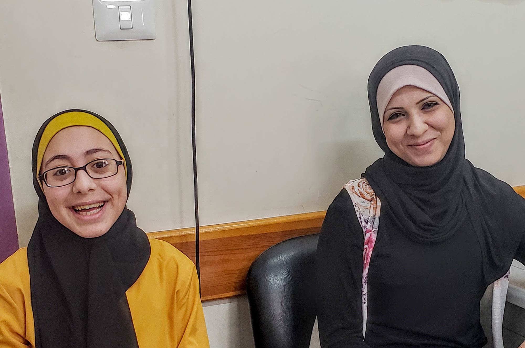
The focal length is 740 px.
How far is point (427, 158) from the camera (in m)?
1.321
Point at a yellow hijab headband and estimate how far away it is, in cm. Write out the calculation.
Position in the image: (72, 122)
Opposite edges: (40, 138), (108, 128)
Span in pixels = √((108 - 40)² + (138 - 128)²) = 69 px
Physical span ≈ 11.2 cm
Distance from the camera = focal length × physical span / span in pixels = 740 × 11.2 / 69 = 120.1 cm
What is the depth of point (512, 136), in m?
1.707
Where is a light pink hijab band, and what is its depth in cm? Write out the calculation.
Position in the image: (407, 80)
Opposite edges: (377, 90), (438, 81)
Span in pixels = √((438 - 377)² + (90 - 81)²) = 62 px
Physical span ≈ 10.9 cm
Distance from the camera = focal length × physical span / span in pixels = 740 × 10.9 / 62 = 130.1 cm
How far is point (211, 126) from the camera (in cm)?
144.2
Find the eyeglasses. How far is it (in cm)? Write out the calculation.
Position in the image: (88, 169)
Opposite edges: (38, 178), (123, 162)
Span in pixels = √((123 - 38)² + (178 - 162)²) = 86 px
Physical span ≈ 13.8 cm
Distance from the camera = focal length × physical span / span in pixels = 740 × 13.8 / 86 = 118.7 cm
